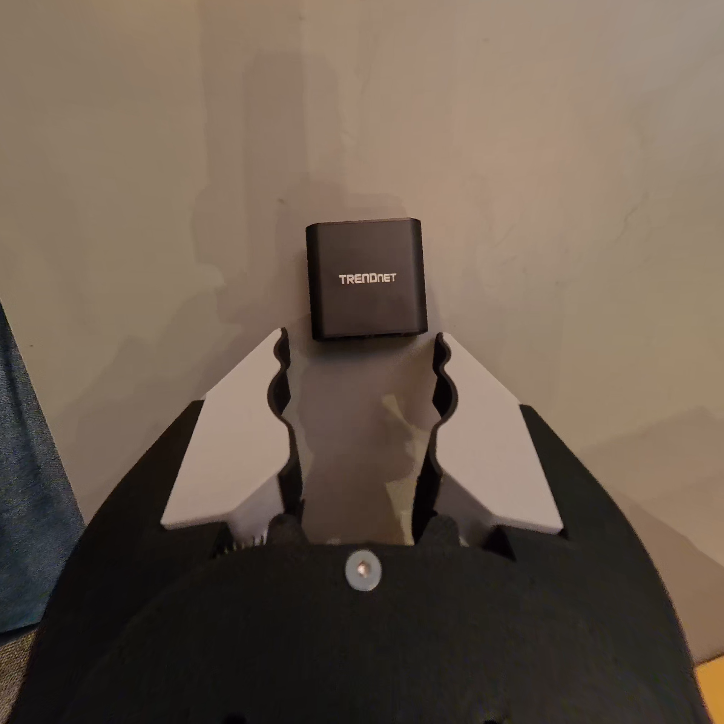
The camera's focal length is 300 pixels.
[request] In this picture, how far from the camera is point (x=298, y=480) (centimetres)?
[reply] 7.6 cm
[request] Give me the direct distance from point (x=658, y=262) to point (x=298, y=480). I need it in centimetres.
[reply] 20.3 cm
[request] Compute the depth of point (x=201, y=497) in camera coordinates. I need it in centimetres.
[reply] 6.4 cm
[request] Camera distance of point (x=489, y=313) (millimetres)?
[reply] 156 mm
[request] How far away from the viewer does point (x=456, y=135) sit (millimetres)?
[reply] 156 mm
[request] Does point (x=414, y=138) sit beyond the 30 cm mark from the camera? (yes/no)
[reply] no
